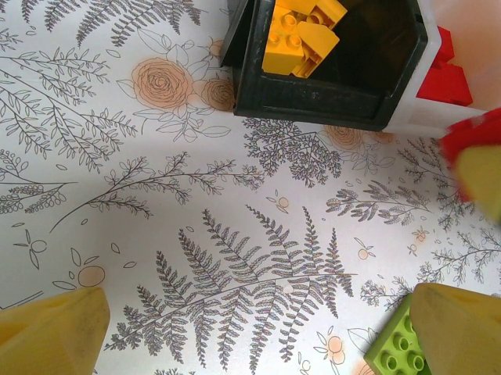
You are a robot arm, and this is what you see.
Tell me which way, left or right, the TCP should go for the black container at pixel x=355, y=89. Looks like right.
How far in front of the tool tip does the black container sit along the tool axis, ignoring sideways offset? 5.8 inches from the fingertips.
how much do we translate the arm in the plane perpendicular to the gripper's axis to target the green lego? You'd go 3.7 inches right and 4.6 inches down.
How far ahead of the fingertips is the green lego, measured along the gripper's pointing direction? 2.5 inches in the pointing direction.
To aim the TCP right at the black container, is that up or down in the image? Up, in its own frame.
